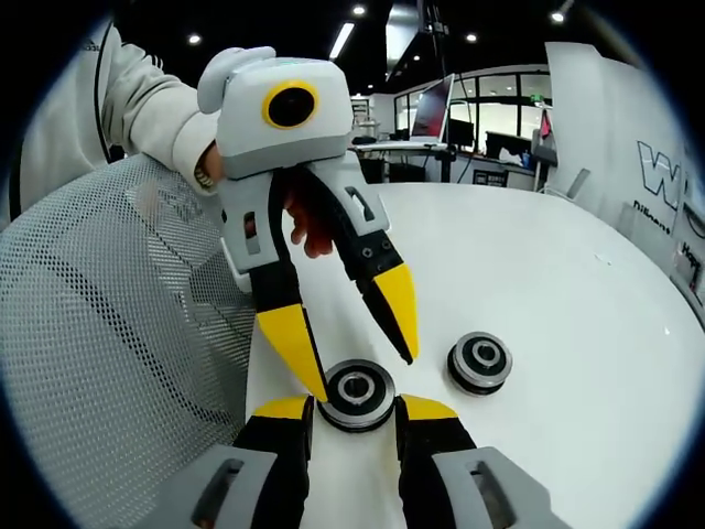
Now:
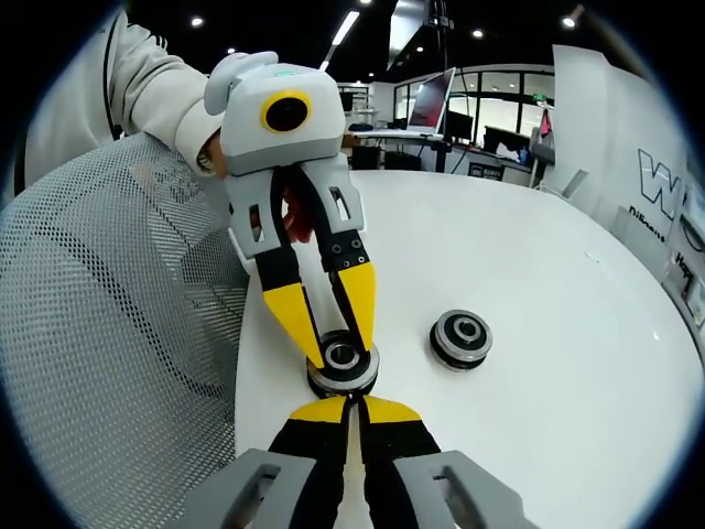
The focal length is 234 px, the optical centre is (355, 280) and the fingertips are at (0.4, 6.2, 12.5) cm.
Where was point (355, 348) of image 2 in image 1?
[370, 378]
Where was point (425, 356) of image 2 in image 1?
[444, 383]
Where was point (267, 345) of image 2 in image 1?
[270, 374]
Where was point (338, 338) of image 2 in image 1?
[352, 369]
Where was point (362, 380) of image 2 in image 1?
[379, 412]
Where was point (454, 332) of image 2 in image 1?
[473, 357]
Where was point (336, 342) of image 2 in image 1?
[350, 373]
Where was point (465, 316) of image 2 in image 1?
[484, 339]
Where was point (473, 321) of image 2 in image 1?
[492, 343]
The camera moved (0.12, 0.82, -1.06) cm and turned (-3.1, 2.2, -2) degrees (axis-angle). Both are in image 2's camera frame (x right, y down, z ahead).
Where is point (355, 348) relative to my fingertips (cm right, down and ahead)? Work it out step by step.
Match in image 1: (370, 378)
Lens distortion: too large to triangulate
Depth by eye ~ 13.1 cm
Right of the camera = (x - centre x) * depth / focal length = (355 - 355) * 13.1 / 234 = 0.0 cm
Down from the camera = (y - centre y) * depth / focal length = (348 - 280) * 13.1 / 234 = 3.8 cm
From the fingertips = (right, down, depth) - fingertips = (0.0, 3.8, 13.1) - (0.4, 6.2, 12.5) = (-0.4, -2.4, 0.6) cm
If I closed now, would that point be between the fingertips? no
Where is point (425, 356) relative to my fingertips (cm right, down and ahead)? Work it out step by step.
Match in image 1: (444, 383)
Lens distortion: too large to triangulate
Depth by eye ~ 14.4 cm
Right of the camera ~ 4.6 cm
Down from the camera ~ 5.0 cm
From the fingertips = (right, down, depth) - fingertips = (4.6, 5.0, 14.4) - (0.4, 6.2, 12.5) = (4.2, -1.2, 1.9) cm
If I closed now, would that point be between the fingertips? no
